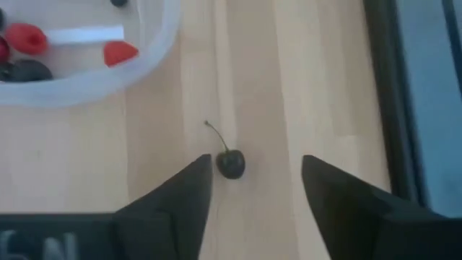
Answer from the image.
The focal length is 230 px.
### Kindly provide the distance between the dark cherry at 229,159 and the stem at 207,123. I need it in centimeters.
~3.9 cm

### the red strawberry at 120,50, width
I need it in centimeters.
About 2.3 cm across.

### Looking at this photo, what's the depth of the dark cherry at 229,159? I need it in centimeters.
Estimated at 19.9 cm.

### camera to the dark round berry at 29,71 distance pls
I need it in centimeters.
About 17.8 cm.

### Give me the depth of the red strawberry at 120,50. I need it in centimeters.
About 19.0 cm from the camera.

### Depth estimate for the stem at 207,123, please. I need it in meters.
Depth: 0.212 m.

